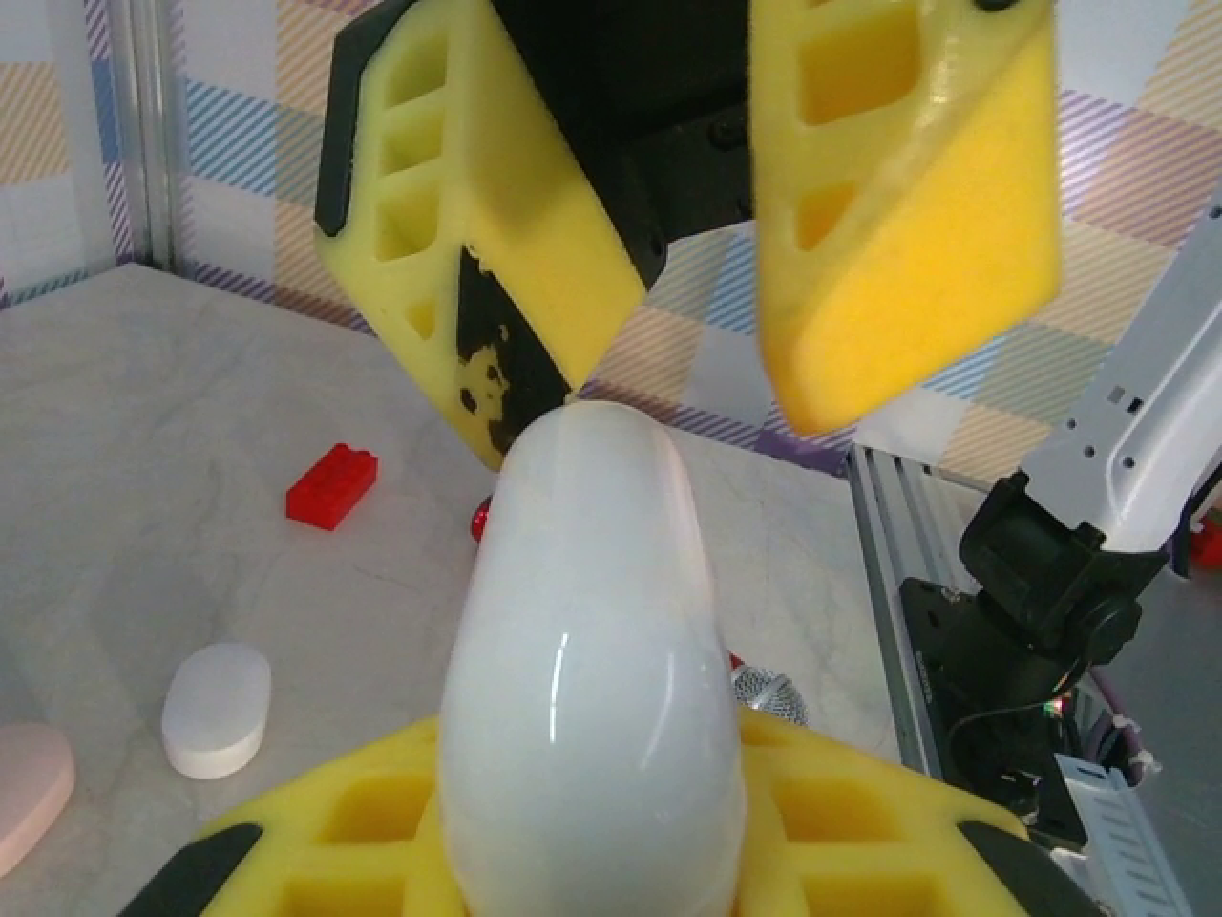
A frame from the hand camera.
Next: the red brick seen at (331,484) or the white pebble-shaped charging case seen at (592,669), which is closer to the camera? the white pebble-shaped charging case
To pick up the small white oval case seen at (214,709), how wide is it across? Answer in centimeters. 4.2cm
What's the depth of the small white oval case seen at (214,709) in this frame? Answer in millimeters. 316mm
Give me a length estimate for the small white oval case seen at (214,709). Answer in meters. 0.060m
